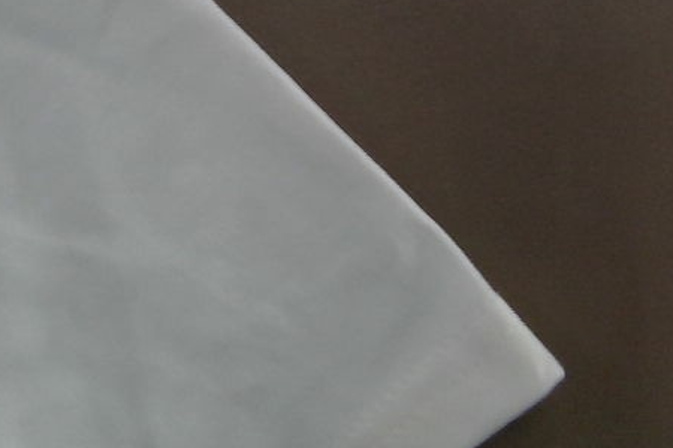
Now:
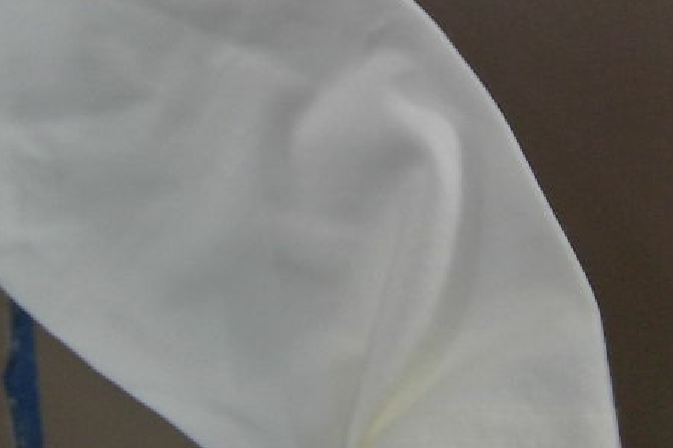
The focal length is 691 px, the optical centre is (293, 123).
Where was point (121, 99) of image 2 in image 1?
out of view
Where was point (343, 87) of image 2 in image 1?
[77, 53]
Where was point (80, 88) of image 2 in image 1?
out of view
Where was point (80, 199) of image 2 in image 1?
out of view
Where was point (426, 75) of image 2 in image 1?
[176, 36]
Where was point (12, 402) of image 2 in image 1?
out of view
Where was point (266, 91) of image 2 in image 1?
out of view
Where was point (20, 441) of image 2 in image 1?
out of view
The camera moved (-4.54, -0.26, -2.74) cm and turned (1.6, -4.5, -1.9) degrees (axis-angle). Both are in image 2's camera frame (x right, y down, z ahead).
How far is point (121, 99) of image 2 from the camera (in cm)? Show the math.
Same point in image 1: out of view, so can't triangulate
Estimated depth ≈ 17.8 cm
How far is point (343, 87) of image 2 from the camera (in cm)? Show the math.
Same point in image 1: (77, 53)
Lens distortion: small
Without the rotation = (77, 53) rotated by (-1.6, 4.5, 1.9) degrees = (138, 68)
Shift in x = 138 − 343 = -205 px
Pixels from centre = 138 − 293 = -155 px
Depth = (focal length × move right − pixels from centre × move ahead) ÷ shift = (691 × (-4.54) − (-155) × (-2.74)) ÷ (-205) = (-3137.14 − 424.7) ÷ (-205) = -3561.84 ÷ (-205) = 17.4 cm
